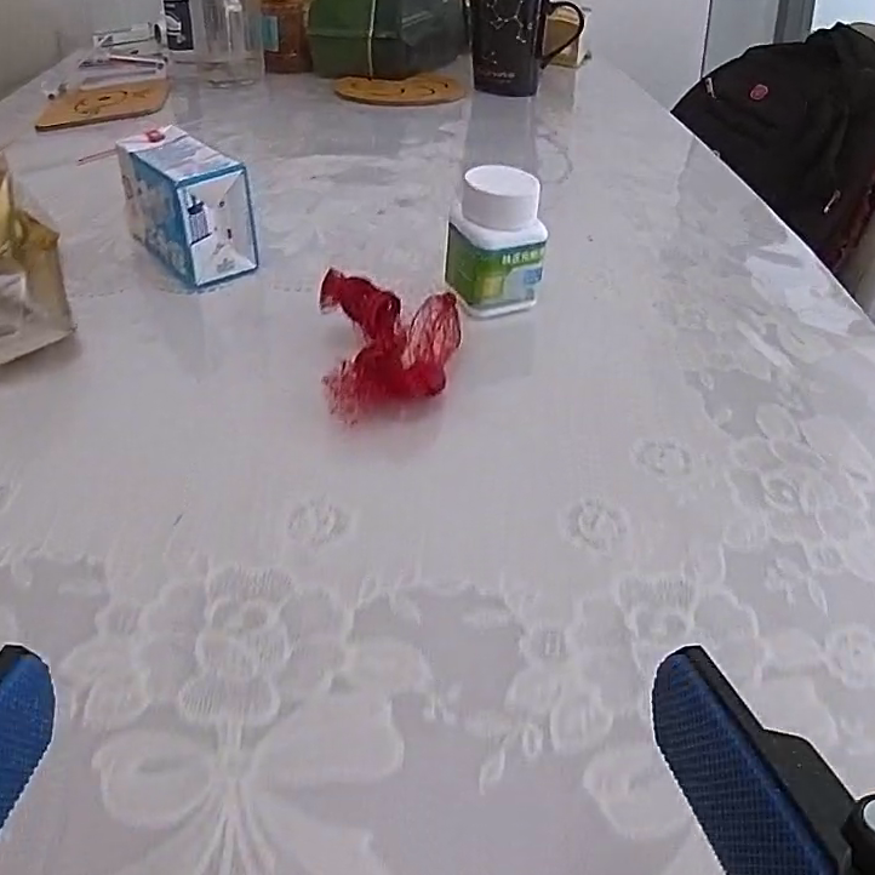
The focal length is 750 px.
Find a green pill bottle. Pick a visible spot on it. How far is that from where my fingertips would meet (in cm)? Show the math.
Where the fingertips would meet: pixel (365, 658), depth: about 12.9 cm
Green pill bottle: pixel (498, 242), depth: about 33.7 cm
Forward = object depth - fingertip depth = 33.7 - 12.9 = 20.8 cm
Right of the fingertips: about 6.4 cm
Down from the fingertips: about -13.5 cm
Straight-line distance = sqrt(forward^2 + right^2 + down^2) = sqrt(20.8^2 + 6.4^2 + (-13.5)^2) = 25.6 cm
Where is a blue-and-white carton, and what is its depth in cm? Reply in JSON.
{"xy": [190, 219], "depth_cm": 36.9}
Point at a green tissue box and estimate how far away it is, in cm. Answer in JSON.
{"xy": [384, 19], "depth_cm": 67.9}
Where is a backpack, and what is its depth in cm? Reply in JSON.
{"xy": [813, 135], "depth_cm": 75.8}
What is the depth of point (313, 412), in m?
0.31
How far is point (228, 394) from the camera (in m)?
0.32
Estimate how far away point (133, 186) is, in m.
0.41
